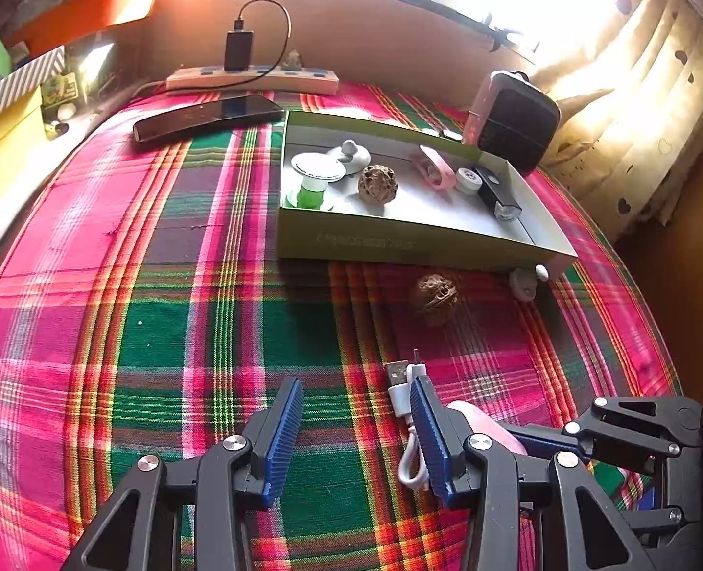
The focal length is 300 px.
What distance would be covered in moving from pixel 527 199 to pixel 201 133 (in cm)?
33.0

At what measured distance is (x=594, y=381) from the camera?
175mm

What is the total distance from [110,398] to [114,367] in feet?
0.051

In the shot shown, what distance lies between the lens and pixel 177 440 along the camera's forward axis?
0.100 m

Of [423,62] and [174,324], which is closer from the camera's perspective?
[174,324]

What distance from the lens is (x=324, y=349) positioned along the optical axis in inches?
5.67

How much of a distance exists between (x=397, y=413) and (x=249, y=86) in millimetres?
440

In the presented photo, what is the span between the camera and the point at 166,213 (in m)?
0.173

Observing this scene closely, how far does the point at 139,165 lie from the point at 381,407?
264 mm

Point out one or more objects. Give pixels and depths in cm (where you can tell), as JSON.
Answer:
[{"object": "plaid tablecloth", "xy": [159, 317], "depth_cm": 13.0}, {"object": "white USB cable", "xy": [404, 406]}]

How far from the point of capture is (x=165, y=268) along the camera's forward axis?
5.84 inches

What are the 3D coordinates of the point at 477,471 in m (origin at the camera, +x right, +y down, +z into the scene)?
(0.034, 0.050, 0.065)

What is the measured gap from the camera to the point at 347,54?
1.491 feet

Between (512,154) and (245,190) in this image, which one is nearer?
(245,190)

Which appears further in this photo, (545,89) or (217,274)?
(545,89)

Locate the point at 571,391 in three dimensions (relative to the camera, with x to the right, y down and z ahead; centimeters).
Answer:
(15.7, 7.2, 16.3)

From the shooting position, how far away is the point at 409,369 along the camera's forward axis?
0.141 metres

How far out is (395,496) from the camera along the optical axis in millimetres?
107
